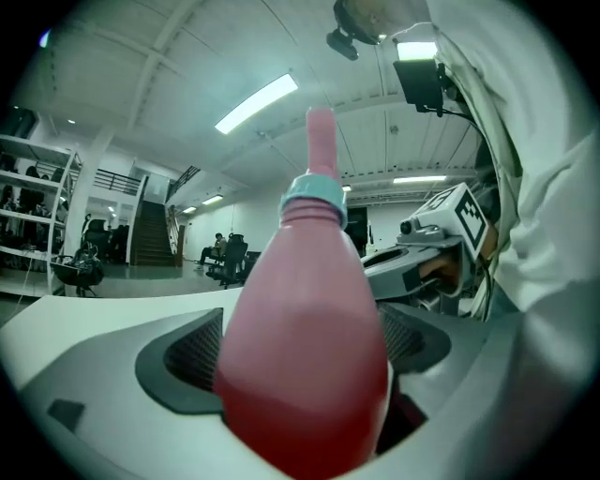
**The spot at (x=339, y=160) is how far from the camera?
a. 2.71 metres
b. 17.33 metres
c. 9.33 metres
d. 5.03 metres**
a

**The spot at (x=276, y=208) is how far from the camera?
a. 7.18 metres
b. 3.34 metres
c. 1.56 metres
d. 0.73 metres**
b

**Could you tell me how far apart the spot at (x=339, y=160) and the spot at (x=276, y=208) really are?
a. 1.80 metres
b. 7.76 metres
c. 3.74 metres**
a

